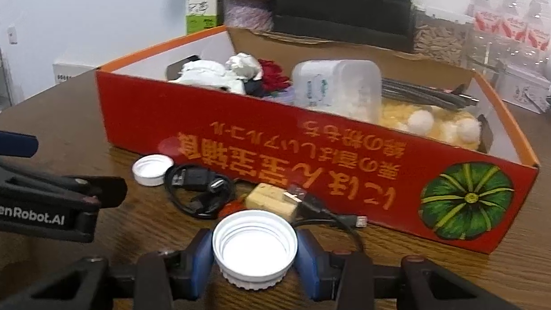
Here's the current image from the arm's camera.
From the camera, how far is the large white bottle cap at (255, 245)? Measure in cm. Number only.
14.2
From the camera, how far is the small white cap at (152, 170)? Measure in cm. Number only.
24.4
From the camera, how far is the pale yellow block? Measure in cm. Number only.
21.4
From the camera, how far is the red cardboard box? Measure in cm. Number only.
21.6
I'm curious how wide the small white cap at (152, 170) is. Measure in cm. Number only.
2.9
